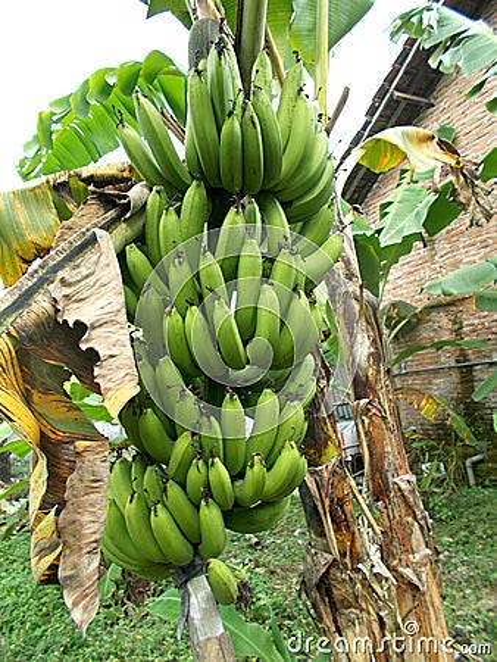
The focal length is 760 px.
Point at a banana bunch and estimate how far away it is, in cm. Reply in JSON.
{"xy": [221, 317], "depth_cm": 99.3}
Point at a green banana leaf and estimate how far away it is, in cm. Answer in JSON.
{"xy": [100, 114], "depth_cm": 190.0}
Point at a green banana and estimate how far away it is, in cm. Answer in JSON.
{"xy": [203, 125], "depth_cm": 105.5}
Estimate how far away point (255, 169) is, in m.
1.055
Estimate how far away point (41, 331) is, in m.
0.931
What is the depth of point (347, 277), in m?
1.543
